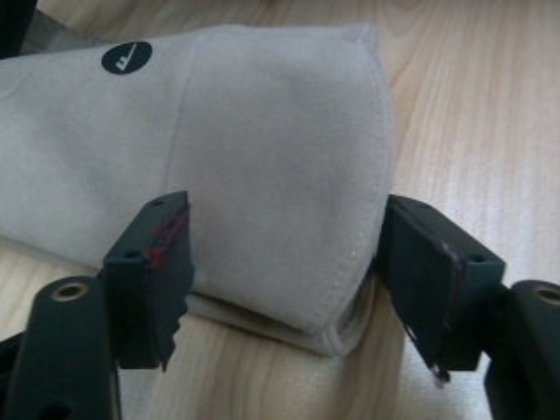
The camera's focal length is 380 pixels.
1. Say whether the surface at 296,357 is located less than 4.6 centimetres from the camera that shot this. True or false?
False
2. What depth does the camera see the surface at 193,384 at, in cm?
9.7
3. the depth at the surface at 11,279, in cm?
11.0
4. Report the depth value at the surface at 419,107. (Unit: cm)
13.4
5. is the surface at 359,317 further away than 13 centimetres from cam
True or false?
False
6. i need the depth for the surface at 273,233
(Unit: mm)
90
